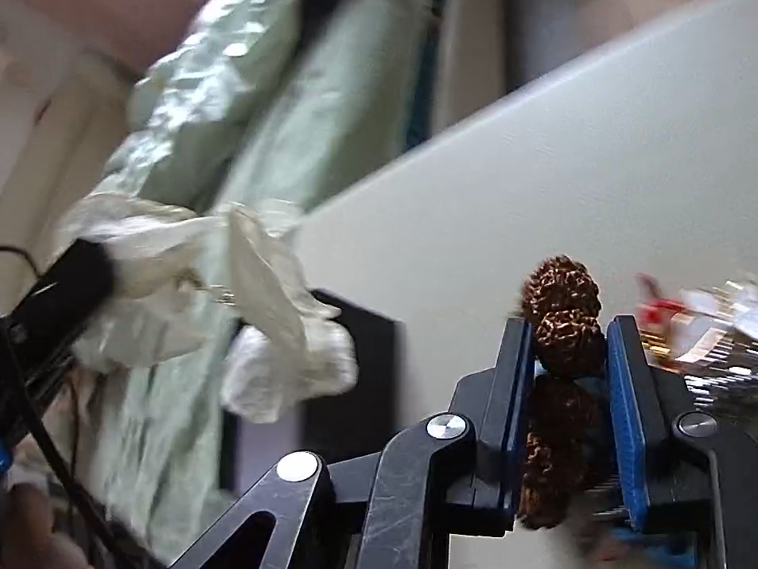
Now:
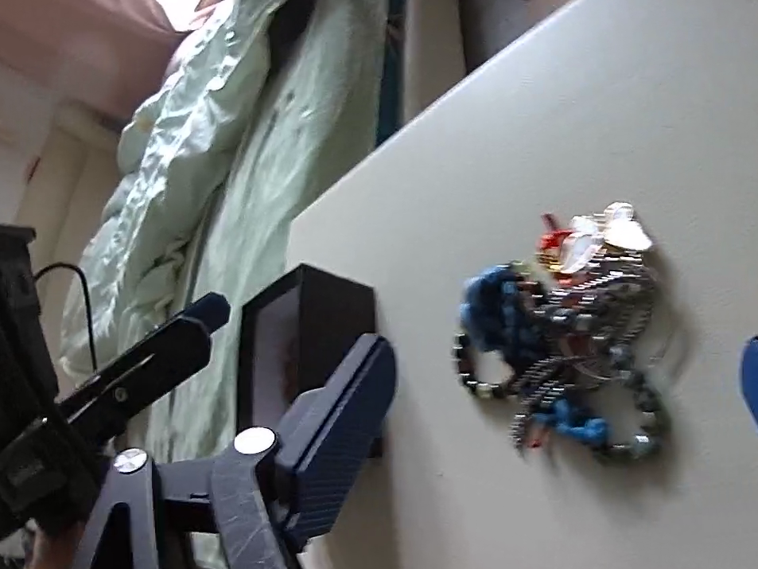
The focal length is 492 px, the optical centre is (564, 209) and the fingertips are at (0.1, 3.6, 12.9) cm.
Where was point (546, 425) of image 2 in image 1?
[623, 542]
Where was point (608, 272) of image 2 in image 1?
[731, 367]
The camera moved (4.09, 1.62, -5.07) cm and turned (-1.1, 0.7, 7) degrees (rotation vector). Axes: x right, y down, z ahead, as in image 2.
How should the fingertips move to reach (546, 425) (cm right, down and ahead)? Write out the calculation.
Same point in image 1: (623, 542)
Lens distortion: too large to triangulate
Estimated depth: about 18.9 cm
Right of the camera: about -0.8 cm
Down from the camera: about 8.9 cm
Offset = (right, down, depth) - fingertips = (-0.8, 8.9, 18.9) - (0.1, 3.6, 12.9) = (-0.9, 5.3, 6.0) cm
Between the fingers? no
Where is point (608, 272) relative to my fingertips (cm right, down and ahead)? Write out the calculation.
Same point in image 1: (731, 367)
Lens distortion: too large to triangulate
Estimated depth: about 20.1 cm
Right of the camera = (x - centre x) * depth / focal length = (608 - 564) * 20.1 / 492 = 1.8 cm
Down from the camera = (y - centre y) * depth / focal length = (272 - 209) * 20.1 / 492 = 2.6 cm
Offset = (right, down, depth) - fingertips = (1.8, 2.6, 20.1) - (0.1, 3.6, 12.9) = (1.7, -1.0, 7.2) cm
Between the fingers? no
